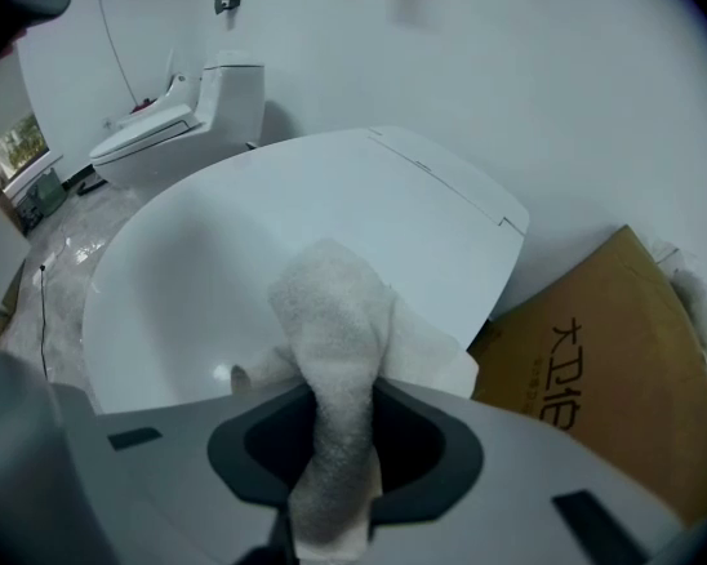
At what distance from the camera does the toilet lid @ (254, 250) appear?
Roughly 165 mm.
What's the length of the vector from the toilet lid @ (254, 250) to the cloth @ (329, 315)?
~111 mm
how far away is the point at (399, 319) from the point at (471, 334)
Close to 91 mm.
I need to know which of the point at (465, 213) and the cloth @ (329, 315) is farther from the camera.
My answer is the point at (465, 213).
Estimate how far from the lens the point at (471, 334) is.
It's roughly 158 mm from the lens.
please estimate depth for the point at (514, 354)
The point at (514, 354) sits about 445 mm away.
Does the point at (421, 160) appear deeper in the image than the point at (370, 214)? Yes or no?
yes
